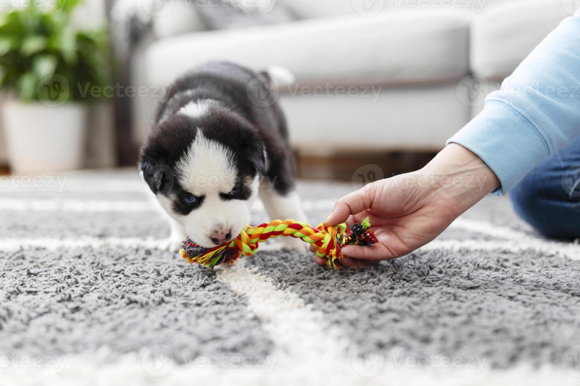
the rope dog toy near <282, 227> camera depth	78.1 cm
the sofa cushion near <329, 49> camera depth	143.2 cm
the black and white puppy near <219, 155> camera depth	80.8 cm
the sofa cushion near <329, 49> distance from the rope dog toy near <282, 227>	73.1 cm
